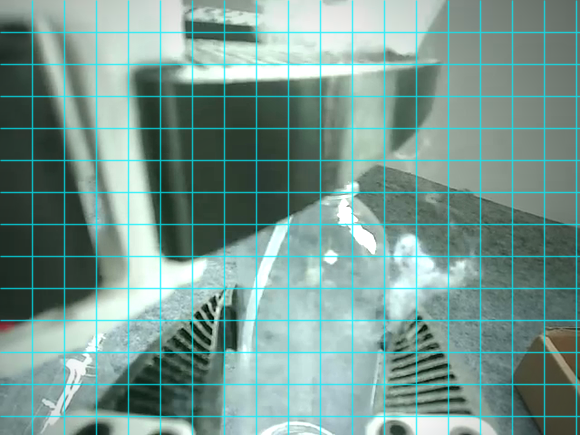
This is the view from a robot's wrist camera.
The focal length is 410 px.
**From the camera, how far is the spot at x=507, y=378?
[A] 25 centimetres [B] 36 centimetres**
A

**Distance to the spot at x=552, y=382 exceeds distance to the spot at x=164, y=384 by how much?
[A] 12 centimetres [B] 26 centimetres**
A

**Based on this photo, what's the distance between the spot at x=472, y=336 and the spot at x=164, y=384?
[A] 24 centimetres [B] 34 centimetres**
A

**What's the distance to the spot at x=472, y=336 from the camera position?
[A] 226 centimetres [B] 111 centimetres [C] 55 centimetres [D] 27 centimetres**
D

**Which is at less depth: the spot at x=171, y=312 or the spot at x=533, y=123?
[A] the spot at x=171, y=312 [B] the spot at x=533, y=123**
A

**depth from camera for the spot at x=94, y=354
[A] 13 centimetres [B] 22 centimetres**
B

